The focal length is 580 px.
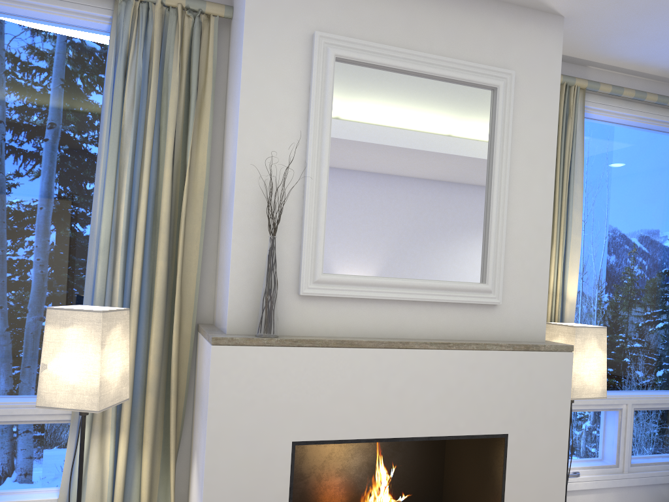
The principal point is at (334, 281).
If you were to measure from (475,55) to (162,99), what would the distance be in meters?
1.24

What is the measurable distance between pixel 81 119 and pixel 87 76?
0.17 metres

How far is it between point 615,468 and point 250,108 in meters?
2.62

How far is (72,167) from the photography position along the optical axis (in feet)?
7.42

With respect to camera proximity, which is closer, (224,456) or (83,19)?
(224,456)

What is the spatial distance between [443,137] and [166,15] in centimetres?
117

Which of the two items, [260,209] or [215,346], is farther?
[260,209]

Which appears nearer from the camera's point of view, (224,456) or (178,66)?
(224,456)

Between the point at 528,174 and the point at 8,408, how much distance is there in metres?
2.22

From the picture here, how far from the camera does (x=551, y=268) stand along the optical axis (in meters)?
2.81

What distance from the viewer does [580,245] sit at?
2.83 meters

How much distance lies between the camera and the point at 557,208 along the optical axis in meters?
2.81

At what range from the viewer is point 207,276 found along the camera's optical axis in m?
2.36

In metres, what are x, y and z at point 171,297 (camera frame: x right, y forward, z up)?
(-0.64, 2.27, -0.06)

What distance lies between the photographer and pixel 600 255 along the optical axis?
122 inches

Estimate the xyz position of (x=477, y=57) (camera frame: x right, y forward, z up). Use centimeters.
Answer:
(57, 230, 89)

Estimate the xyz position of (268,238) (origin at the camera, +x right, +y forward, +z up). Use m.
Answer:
(-0.23, 2.04, 0.15)

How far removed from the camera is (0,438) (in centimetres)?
215

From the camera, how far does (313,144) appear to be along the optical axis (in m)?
2.06

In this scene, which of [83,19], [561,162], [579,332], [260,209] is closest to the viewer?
[260,209]

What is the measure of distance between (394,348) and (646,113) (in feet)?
6.75

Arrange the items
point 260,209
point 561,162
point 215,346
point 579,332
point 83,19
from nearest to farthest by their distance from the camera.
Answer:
point 215,346 → point 260,209 → point 83,19 → point 579,332 → point 561,162

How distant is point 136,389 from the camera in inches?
87.9
